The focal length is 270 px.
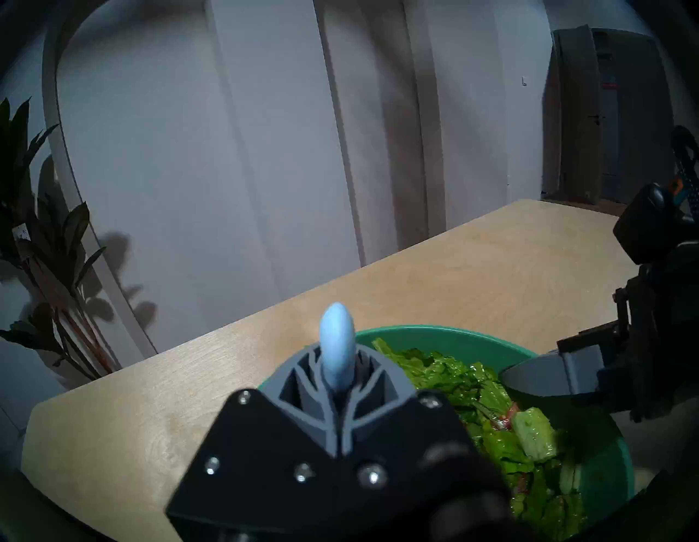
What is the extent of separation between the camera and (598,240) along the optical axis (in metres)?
0.432

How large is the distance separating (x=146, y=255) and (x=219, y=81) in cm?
93.7

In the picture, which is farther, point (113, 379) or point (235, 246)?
point (235, 246)

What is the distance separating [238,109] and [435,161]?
1366 mm

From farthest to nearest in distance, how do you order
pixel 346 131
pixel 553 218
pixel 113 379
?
pixel 346 131
pixel 553 218
pixel 113 379

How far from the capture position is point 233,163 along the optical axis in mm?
1322

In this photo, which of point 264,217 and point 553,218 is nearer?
point 553,218

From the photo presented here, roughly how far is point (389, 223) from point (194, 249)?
4.300 ft

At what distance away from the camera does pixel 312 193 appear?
4.622 ft

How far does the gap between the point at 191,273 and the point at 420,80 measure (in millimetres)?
1923

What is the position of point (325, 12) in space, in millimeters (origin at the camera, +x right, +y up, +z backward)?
(-100, 1489, -1299)

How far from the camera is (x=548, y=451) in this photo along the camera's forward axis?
11.7cm

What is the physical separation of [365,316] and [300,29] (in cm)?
144.6

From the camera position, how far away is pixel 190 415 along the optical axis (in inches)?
10.40

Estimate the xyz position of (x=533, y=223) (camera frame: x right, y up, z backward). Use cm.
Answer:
(42.9, 10.2, -55.4)

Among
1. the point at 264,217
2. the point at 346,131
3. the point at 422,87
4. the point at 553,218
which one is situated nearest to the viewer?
the point at 553,218

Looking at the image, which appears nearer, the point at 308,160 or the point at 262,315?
the point at 262,315

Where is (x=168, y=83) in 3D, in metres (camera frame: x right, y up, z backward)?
(-0.820, 0.875, -1.060)

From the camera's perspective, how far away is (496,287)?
0.374 metres

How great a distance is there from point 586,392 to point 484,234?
1.605 feet

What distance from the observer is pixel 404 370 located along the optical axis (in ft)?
0.671

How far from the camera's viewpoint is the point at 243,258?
148.9 centimetres

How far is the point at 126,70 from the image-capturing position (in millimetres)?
938
